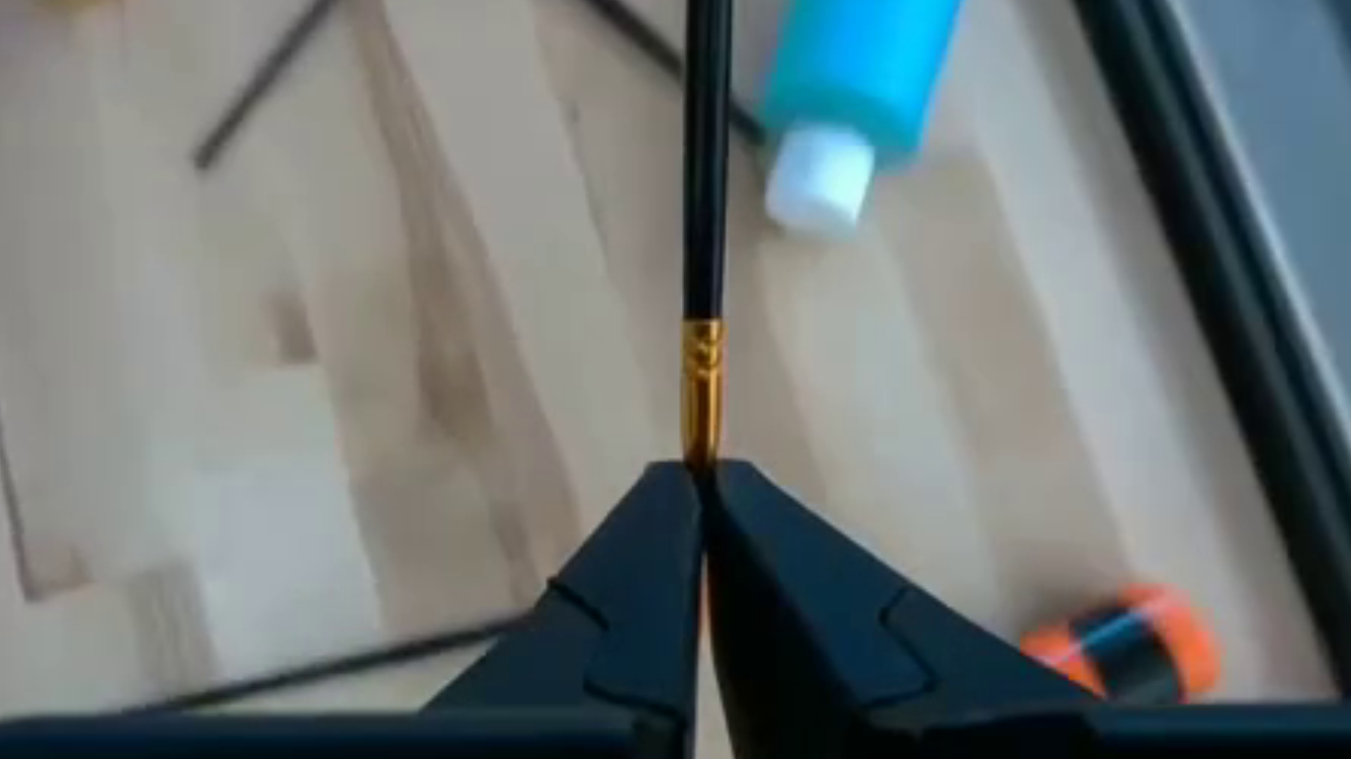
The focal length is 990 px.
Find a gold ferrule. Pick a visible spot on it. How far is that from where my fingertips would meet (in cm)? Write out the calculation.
Where the fingertips would meet: pixel (723, 512), depth: about 10.9 cm
Gold ferrule: pixel (699, 362), depth: about 10.2 cm
Ahead = object depth - fingertip depth = 10.2 - 10.9 = -0.7 cm
Right of the fingertips: about -0.3 cm
Down from the fingertips: about -1.7 cm
Straight-line distance = sqrt(ahead^2 + right^2 + down^2) = sqrt((-0.7)^2 + (-0.3)^2 + (-1.7)^2) = 1.9 cm
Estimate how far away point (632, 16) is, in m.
0.312
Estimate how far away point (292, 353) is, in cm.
28.1
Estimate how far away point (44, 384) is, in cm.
26.9
